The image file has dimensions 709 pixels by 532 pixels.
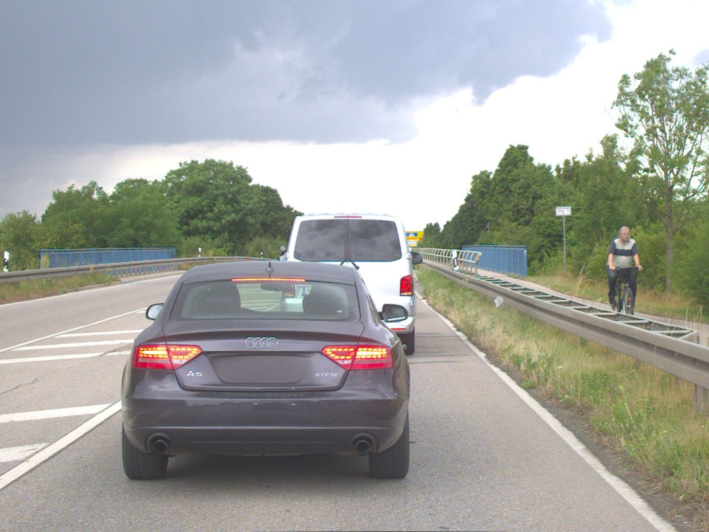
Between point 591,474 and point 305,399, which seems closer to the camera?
point 305,399

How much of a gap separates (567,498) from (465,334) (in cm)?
1687

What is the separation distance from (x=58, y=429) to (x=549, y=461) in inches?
164

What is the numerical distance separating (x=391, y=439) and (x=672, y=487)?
179cm

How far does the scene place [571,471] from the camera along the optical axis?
10235 mm

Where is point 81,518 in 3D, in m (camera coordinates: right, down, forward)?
(-1.51, 1.39, 8.45)

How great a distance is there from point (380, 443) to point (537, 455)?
8.16ft

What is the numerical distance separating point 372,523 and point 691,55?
33.0m

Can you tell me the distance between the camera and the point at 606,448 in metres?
11.3

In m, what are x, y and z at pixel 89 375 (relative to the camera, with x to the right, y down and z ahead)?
(-3.05, 1.25, 17.56)

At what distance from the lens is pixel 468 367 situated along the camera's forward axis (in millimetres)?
18943

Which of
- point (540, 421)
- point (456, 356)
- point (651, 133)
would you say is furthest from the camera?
point (651, 133)

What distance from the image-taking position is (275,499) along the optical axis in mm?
9098

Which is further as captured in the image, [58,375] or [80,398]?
[58,375]

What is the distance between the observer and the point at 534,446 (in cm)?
1156

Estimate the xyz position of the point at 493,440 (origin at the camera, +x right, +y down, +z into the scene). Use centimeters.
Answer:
(109, 136, 1194)

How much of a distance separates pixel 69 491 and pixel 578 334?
12951mm

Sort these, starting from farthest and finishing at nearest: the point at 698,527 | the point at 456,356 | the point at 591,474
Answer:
the point at 456,356
the point at 591,474
the point at 698,527

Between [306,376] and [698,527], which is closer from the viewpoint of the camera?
[698,527]

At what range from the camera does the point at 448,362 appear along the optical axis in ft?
64.6

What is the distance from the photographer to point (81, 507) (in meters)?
8.83

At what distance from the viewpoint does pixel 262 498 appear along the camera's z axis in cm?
910

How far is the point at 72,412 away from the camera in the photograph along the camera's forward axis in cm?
1373
